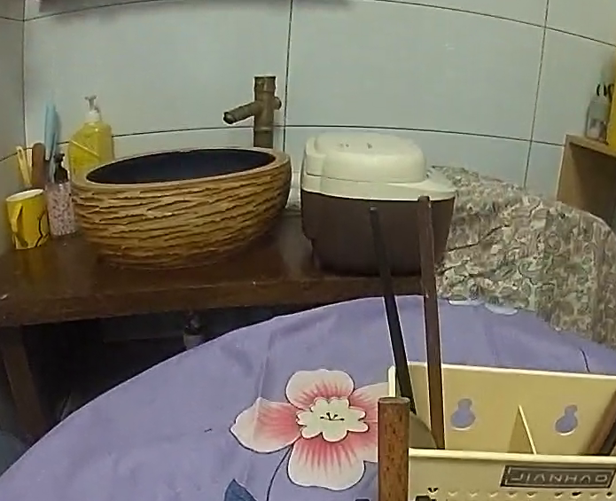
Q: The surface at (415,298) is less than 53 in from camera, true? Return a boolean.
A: True
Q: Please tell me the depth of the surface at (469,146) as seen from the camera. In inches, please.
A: 49 in.
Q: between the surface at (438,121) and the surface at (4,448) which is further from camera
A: The surface at (438,121).
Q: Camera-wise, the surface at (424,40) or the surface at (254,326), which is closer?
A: The surface at (254,326).
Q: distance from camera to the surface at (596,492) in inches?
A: 8 in.
